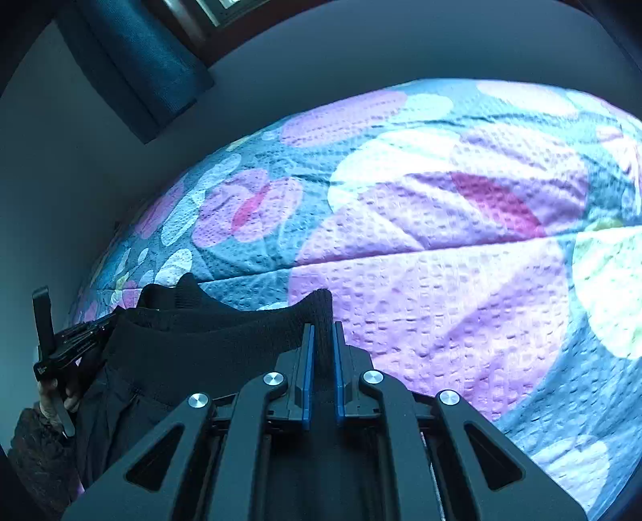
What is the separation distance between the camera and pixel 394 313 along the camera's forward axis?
12.4 centimetres

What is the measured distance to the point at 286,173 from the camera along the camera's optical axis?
9.68 inches

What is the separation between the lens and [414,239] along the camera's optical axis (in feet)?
0.459

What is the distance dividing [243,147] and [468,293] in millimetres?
404

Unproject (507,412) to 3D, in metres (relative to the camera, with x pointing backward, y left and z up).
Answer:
(-0.072, -0.080, -0.061)

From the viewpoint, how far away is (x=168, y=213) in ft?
1.299

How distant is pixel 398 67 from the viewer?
1.126 ft

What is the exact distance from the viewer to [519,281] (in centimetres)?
9.5

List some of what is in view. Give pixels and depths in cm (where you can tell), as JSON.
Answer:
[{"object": "jacket", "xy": [201, 341], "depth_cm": 16.2}, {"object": "blue curtain", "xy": [137, 60]}]

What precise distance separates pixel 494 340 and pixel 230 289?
0.188 meters

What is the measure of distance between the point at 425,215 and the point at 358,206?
0.162ft

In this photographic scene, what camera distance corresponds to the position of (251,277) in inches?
7.47

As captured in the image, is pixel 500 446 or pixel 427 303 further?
pixel 427 303

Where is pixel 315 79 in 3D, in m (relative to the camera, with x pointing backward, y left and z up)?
(-0.413, 0.016, 0.414)

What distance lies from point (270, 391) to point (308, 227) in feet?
0.442

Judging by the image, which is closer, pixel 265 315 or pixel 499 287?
pixel 499 287

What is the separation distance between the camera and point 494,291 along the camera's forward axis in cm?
10.1

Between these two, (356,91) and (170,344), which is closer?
(170,344)
